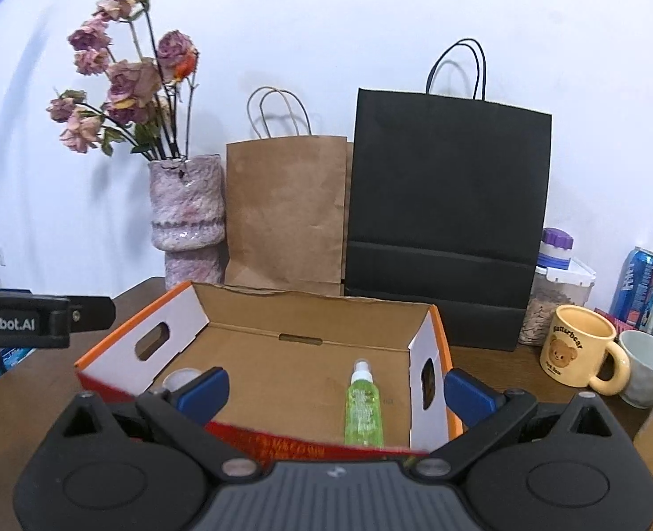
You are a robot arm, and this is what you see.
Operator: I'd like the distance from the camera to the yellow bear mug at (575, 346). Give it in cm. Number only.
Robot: 30.9
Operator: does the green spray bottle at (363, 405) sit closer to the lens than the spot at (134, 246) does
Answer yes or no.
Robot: Yes
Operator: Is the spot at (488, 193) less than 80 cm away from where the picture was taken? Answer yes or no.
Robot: Yes
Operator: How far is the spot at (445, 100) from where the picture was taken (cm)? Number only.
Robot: 35.5
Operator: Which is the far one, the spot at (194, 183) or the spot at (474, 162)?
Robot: spot at (194, 183)
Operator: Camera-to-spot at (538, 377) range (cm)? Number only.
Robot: 34.6
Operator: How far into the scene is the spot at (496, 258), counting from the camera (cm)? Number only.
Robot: 38.5
